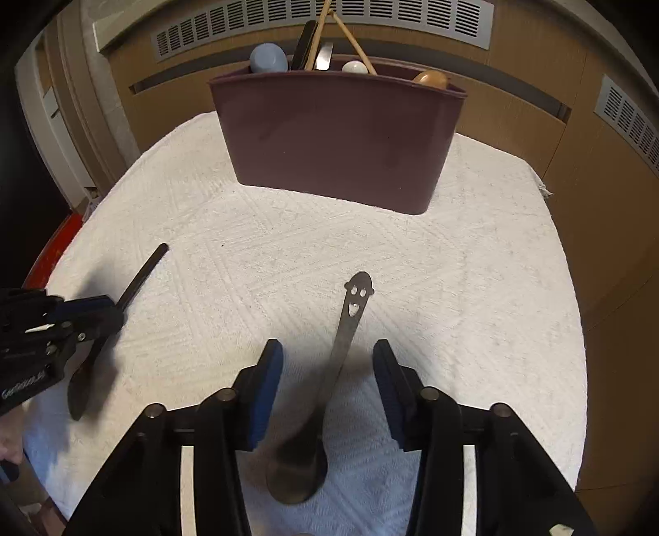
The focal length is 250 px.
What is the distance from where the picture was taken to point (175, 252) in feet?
0.57

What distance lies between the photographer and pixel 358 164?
168 mm

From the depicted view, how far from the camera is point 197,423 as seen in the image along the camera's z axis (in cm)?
6.0

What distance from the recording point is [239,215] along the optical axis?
0.19m

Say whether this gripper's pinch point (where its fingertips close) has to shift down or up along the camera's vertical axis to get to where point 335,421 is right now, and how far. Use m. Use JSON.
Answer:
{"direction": "down", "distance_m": 0.034}

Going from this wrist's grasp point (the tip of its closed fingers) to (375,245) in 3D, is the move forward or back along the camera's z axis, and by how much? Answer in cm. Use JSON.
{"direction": "forward", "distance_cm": 4.4}

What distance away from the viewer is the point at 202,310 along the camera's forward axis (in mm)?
148

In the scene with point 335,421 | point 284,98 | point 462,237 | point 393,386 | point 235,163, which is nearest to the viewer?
point 393,386

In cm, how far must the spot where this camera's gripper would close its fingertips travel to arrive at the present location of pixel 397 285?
6.0

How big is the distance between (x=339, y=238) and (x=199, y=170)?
19.0cm

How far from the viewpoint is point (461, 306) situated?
0.478ft

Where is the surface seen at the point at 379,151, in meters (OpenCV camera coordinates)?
(0.035, -0.087, 0.154)

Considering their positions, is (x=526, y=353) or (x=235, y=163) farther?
(x=235, y=163)

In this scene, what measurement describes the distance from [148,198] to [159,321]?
0.17 metres

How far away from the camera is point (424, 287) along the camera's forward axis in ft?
0.51

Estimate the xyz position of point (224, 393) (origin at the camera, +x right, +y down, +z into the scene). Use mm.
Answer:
(-35, 39, 75)

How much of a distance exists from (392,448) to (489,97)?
41.0 cm

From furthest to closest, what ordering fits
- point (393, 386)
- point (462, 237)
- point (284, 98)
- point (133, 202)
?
point (133, 202)
point (462, 237)
point (284, 98)
point (393, 386)

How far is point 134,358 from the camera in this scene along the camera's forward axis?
127 millimetres

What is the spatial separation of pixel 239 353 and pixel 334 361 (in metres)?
0.05

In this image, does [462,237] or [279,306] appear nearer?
[279,306]

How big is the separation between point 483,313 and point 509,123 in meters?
0.32

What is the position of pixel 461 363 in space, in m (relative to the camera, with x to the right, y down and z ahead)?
(0.077, 0.048, 0.126)

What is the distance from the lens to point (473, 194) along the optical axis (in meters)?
0.21

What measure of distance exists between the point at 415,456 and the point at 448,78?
0.857 ft

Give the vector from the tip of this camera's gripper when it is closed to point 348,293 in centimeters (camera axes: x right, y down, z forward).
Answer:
(1.1, -2.8, 2.4)
